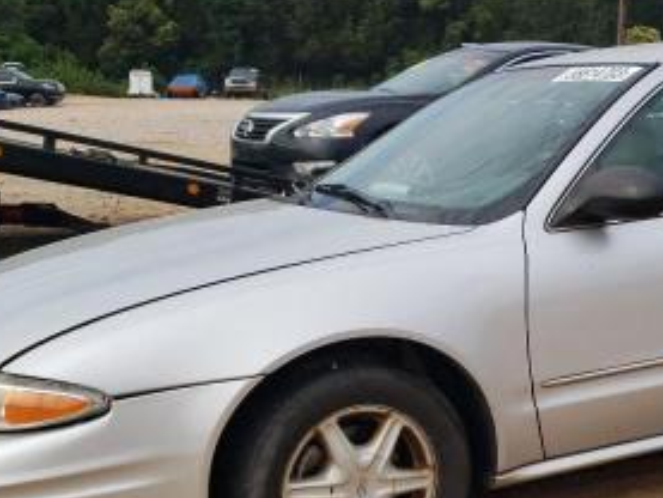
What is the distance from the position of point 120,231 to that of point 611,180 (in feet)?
5.75

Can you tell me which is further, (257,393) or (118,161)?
(118,161)

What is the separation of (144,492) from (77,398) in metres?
0.29

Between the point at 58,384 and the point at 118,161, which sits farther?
the point at 118,161

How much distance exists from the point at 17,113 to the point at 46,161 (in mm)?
35980

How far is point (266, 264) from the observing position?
3.42 meters

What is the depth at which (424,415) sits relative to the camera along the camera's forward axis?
329cm

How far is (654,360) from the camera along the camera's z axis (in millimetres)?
3582

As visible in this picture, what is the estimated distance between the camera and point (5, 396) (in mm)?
3107

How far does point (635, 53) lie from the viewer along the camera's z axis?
4248mm

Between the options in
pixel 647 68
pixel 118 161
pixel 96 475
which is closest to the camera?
pixel 96 475

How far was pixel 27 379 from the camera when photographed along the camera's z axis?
3113 millimetres

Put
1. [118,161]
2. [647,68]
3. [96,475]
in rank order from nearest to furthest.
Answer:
[96,475], [647,68], [118,161]

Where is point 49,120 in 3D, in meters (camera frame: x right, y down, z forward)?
(-7.95, -3.59, 36.29)

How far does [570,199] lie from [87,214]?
914cm

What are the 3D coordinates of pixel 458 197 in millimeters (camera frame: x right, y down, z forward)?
(395, -160, 3741)

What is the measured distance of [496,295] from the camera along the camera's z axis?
3.40 metres

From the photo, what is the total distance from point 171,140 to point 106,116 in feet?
47.9

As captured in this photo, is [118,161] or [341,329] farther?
[118,161]

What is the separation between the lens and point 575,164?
3.63 m

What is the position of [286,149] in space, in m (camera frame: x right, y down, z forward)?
(-0.35, -0.78, 9.84)

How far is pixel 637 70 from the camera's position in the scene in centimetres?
396

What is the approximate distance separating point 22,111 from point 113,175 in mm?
38420
